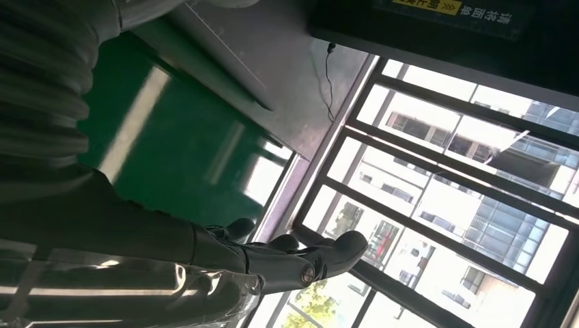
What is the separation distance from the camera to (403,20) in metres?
0.441

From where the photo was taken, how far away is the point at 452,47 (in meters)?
0.407

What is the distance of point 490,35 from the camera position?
0.388 m

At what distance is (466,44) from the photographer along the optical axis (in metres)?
0.398

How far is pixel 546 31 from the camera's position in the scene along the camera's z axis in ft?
1.193

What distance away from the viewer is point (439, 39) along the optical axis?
417 millimetres

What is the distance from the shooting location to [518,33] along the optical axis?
375 mm

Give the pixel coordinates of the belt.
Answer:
(157,157)
